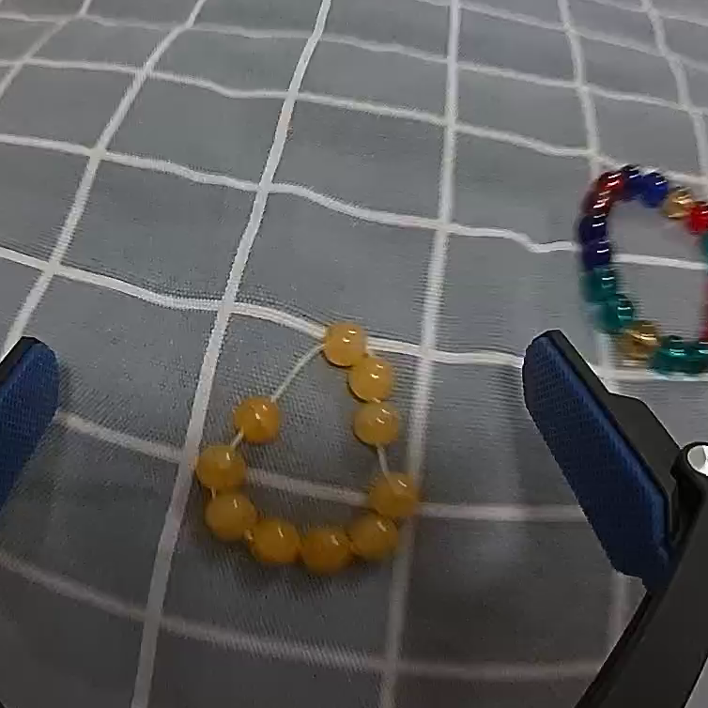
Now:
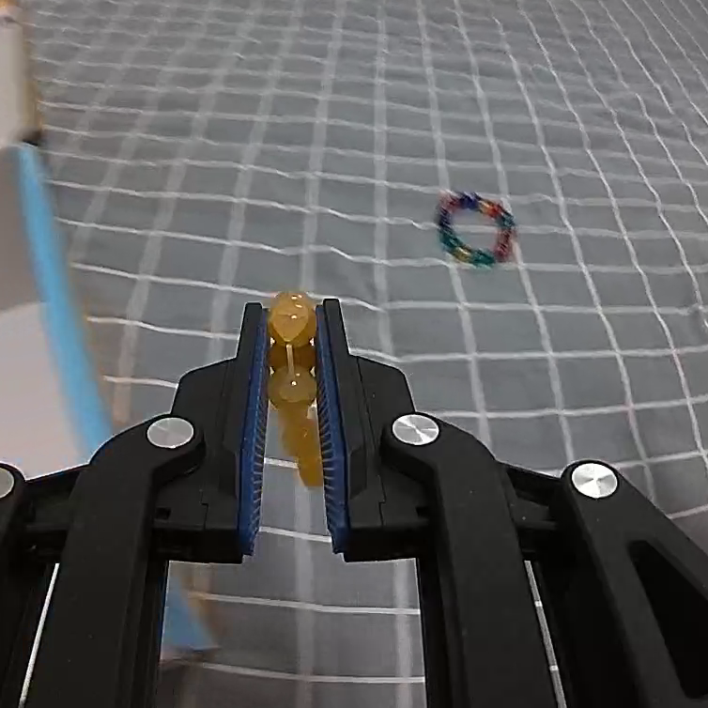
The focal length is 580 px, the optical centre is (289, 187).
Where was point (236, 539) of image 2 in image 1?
on the gripper
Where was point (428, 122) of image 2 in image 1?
[550, 5]
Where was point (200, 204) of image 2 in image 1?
[21, 158]
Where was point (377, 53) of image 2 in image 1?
out of view
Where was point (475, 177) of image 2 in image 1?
[651, 131]
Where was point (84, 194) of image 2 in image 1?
out of view
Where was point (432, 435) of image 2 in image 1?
on the gripper
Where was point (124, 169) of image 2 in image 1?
out of view
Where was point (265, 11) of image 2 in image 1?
out of view
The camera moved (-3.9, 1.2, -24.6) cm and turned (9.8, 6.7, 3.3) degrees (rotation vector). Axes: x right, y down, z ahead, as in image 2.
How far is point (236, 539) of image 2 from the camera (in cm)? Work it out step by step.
Same point in image 1: it moves with the camera, so can't triangulate
Depth by eye ≈ 6.1 cm
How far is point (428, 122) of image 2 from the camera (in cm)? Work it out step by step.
Same point in image 1: (550, 5)
Lens distortion: too large to triangulate
Depth by eye ≈ 49.5 cm
